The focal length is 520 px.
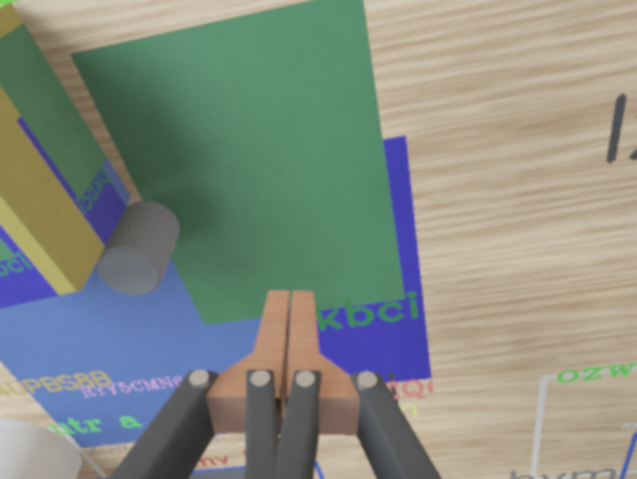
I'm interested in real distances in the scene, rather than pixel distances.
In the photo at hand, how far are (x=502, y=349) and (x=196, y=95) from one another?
171 mm

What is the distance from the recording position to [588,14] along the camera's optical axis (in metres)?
0.149

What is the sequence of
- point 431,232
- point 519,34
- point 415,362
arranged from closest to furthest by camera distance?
point 519,34, point 431,232, point 415,362

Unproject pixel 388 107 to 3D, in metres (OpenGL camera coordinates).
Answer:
(0.022, 0.042, -0.167)

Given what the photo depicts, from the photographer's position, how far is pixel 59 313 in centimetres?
22.8

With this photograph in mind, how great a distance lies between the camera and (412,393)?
0.259 metres

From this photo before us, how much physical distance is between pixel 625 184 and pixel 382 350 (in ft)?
0.389

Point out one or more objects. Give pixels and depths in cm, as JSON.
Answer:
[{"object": "cylinder", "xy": [138, 248], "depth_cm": 16.9}, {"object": "box", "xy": [11, 172], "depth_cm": 13.3}]

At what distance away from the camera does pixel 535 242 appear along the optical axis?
0.199m

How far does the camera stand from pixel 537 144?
0.174 meters

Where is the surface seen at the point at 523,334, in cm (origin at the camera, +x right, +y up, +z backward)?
(9.1, -4.2, -23.1)

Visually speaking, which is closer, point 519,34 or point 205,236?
point 519,34

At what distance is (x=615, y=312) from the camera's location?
22.1cm

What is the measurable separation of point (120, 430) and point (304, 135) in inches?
8.17

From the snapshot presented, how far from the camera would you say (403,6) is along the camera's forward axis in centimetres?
14.9

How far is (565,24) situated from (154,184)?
0.459ft

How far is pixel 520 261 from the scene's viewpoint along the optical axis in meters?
0.205
